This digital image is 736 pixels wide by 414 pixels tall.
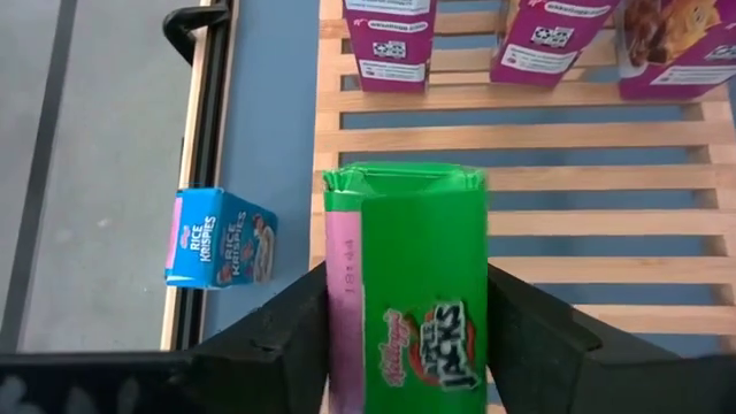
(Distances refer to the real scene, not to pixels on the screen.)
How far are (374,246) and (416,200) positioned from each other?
0.043ft

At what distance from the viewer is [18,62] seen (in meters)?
1.476

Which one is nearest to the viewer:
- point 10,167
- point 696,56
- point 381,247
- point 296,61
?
point 381,247

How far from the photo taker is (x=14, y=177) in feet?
4.562

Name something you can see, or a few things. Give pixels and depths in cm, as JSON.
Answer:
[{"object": "green cereal box", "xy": [420, 276], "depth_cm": 7.8}]

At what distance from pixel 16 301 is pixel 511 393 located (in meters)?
1.802

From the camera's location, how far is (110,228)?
1.318 m

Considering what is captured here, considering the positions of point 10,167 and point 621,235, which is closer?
point 621,235

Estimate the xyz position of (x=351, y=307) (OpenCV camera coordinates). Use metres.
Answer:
(-0.004, 0.021, 0.082)

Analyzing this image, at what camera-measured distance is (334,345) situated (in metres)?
0.086

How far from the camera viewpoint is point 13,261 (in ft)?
4.378

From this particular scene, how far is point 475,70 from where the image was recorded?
23.8cm

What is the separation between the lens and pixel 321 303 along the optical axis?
0.081m

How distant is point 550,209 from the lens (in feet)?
0.756

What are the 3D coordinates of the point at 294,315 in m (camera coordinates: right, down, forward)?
(-0.015, 0.020, 0.071)

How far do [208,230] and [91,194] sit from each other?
1.399 metres

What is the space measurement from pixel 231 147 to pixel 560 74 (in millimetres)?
344
